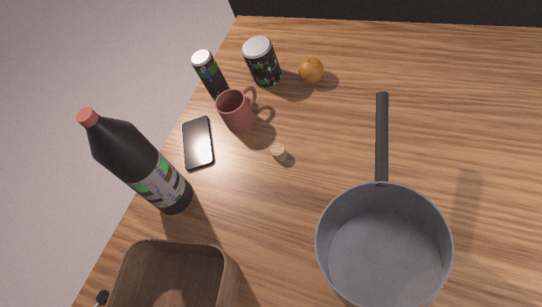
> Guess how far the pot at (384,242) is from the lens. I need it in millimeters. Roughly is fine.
approx. 675 mm
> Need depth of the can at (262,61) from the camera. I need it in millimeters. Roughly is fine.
approx. 872 mm
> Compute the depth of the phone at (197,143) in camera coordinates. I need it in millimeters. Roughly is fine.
approx. 904 mm
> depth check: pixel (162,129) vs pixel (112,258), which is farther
pixel (162,129)
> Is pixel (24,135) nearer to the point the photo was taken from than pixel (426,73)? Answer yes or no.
no
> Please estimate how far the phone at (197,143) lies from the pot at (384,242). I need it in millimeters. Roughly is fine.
approx. 478 mm
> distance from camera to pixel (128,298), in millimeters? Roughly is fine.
approx. 725 mm
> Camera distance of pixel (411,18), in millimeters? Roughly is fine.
approx. 927 mm
